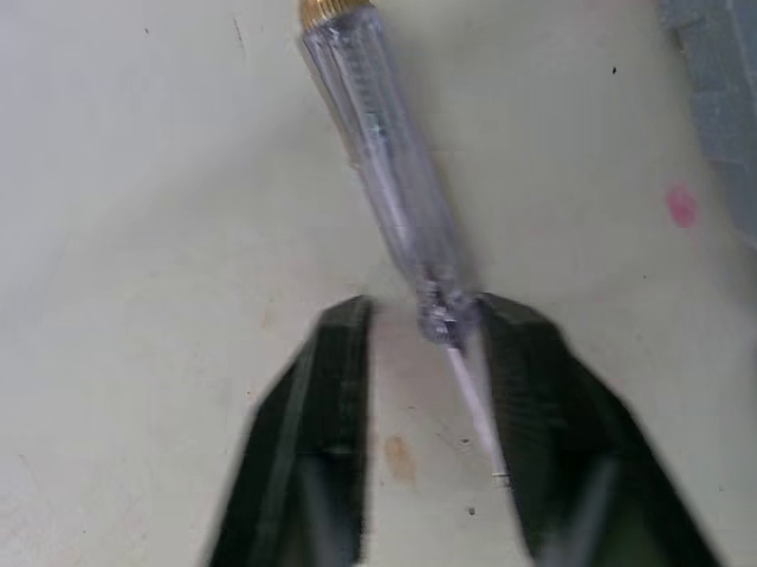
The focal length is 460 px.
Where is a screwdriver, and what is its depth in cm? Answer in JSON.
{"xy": [345, 50], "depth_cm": 8.3}
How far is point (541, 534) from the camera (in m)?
0.070
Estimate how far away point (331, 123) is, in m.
0.089
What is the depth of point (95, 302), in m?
0.103
